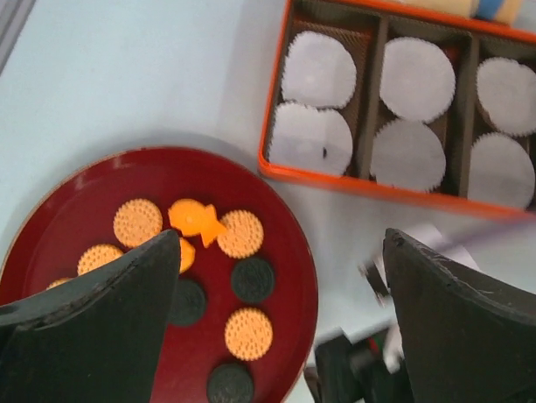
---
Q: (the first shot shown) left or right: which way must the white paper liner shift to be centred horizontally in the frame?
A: left
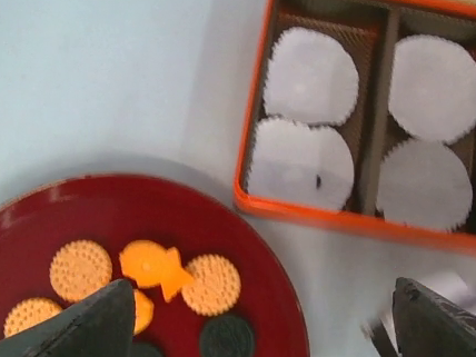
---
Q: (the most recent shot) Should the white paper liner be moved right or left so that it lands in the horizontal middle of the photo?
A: left
